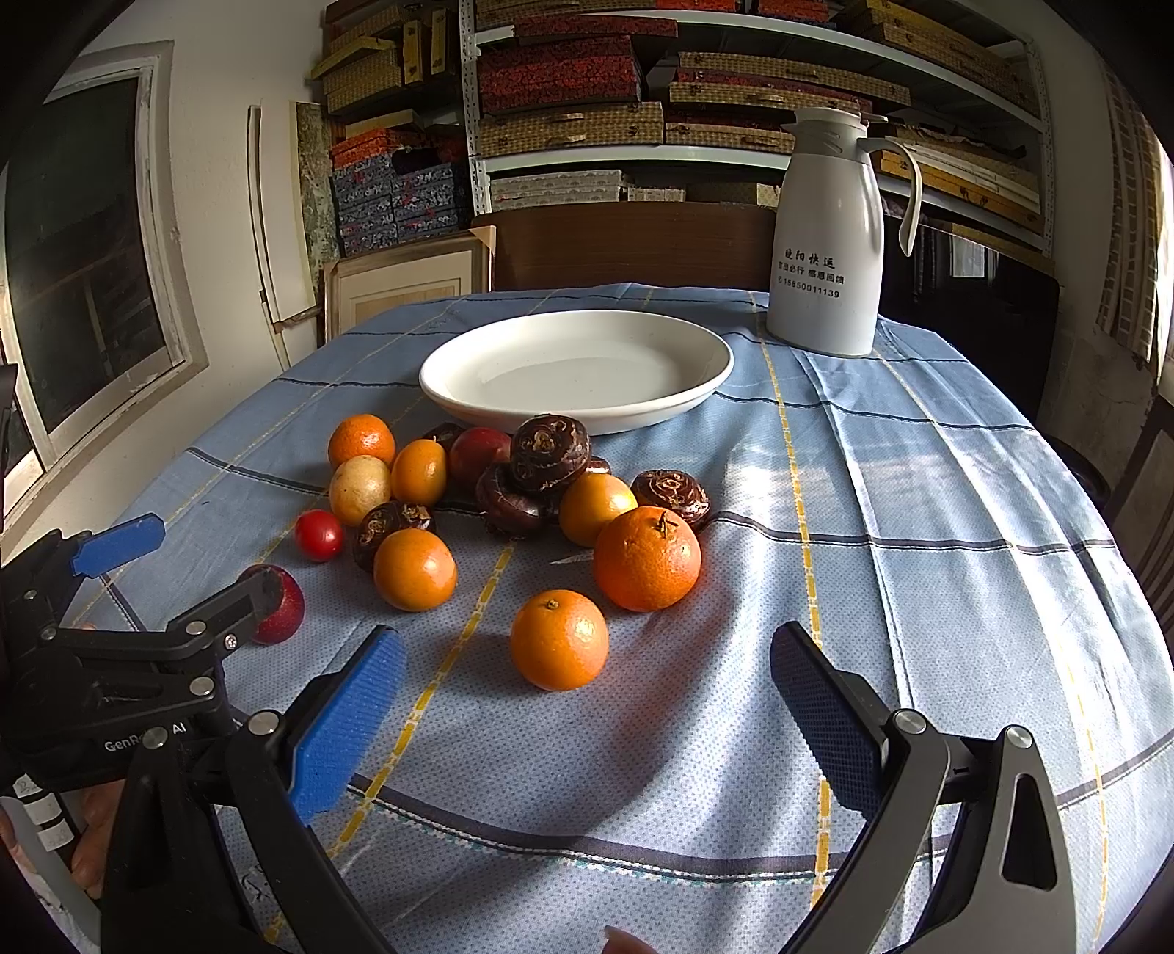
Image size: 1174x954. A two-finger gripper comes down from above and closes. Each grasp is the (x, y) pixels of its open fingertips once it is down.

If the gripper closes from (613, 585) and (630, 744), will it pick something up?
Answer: No

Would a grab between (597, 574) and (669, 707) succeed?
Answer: No

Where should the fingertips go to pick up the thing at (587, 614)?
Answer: [[489, 671], [635, 646]]

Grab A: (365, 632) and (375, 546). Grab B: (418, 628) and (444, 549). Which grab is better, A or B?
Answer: B

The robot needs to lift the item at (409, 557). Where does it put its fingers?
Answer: [[362, 611], [476, 561]]

